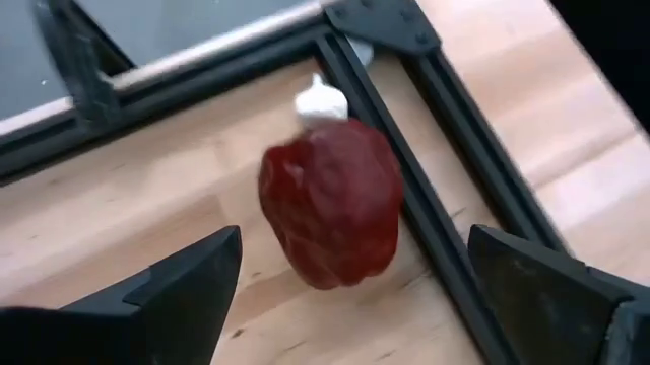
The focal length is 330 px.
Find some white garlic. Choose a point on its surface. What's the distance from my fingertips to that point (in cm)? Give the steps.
Where the fingertips would meet: pixel (363, 238), depth ≈ 10.9 cm
White garlic: pixel (321, 99), depth ≈ 20.2 cm
Ahead = object depth - fingertip depth = 20.2 - 10.9 = 9.3 cm
Right of the fingertips ≈ -1.7 cm
Down from the fingertips ≈ -7.0 cm
Total distance = √(ahead² + right² + down²) = √(9.3² + (-1.7)² + (-7.0)²) = 11.8 cm
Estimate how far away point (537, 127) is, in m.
0.224
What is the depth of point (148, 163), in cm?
20.9
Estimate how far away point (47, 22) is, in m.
0.175
